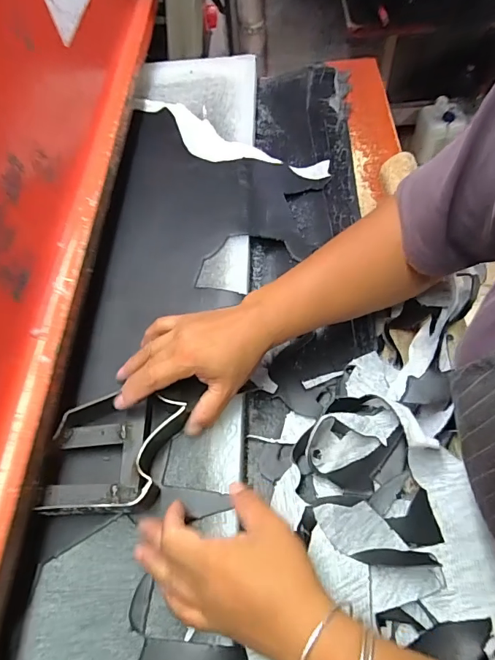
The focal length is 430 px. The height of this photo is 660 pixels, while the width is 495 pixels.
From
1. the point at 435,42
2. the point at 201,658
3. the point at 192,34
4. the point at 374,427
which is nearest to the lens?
the point at 201,658

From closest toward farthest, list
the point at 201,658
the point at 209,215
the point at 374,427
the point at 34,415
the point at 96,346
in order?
the point at 201,658
the point at 34,415
the point at 374,427
the point at 96,346
the point at 209,215

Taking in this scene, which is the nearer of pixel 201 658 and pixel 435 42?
pixel 201 658

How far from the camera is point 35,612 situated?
346 mm

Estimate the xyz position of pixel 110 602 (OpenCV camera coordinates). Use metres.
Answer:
(-0.111, 0.221, 0.348)

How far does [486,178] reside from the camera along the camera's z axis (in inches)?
10.94

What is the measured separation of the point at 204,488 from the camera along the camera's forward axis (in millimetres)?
387

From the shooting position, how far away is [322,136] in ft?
2.17

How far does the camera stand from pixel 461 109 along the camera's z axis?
74.12 inches

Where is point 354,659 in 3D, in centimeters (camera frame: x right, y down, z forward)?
(6.4, 19.8, 25.8)

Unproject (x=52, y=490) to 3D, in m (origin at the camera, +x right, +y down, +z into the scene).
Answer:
(-0.171, 0.141, 0.377)

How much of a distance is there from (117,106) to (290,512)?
55.8 cm

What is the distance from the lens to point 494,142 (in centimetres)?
26.3

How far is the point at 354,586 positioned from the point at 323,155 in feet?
1.82

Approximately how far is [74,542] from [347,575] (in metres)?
0.23

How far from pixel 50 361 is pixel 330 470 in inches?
10.98

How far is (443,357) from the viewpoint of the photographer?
0.41m

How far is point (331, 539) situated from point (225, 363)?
0.17 meters

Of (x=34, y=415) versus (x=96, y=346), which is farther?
(x=96, y=346)

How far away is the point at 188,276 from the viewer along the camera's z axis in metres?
0.52

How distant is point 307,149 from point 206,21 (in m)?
0.64

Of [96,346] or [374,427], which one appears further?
[96,346]

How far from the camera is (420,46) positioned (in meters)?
1.57
